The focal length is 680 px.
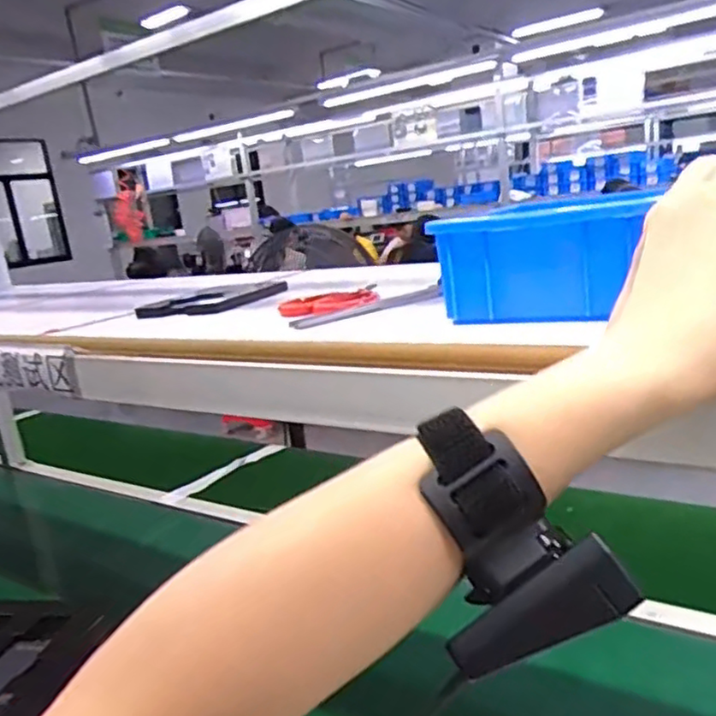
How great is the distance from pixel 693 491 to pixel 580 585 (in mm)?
1609

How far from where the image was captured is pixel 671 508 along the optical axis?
1046mm

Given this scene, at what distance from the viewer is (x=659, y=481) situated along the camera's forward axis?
1699mm

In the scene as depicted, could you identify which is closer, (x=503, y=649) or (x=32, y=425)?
(x=503, y=649)

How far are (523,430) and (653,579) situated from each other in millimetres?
754

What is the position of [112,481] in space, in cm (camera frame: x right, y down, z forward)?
(-62.0, 31.4, 172.8)

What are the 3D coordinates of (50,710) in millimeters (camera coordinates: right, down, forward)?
(-103, 119, 228)

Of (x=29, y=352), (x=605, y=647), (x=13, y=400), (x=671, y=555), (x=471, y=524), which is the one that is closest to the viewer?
(x=471, y=524)

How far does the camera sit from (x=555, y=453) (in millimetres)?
242

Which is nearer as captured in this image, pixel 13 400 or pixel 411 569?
pixel 411 569

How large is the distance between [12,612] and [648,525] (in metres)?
0.843

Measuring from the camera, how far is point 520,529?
23.8 centimetres

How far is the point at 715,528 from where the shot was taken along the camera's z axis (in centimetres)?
97.1

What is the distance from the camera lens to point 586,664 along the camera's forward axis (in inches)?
27.45

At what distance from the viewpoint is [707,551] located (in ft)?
2.994

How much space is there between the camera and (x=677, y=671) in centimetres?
67.1

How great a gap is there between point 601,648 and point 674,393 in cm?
56.6

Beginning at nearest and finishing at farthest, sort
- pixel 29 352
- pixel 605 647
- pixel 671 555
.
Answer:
pixel 29 352 < pixel 605 647 < pixel 671 555

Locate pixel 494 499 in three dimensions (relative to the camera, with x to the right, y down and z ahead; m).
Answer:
(0.047, 0.048, 0.227)

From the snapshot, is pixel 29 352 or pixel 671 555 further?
pixel 671 555

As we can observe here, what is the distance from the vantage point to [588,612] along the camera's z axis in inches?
9.21

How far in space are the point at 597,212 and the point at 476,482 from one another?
20.5 cm

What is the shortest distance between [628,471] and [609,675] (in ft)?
3.685
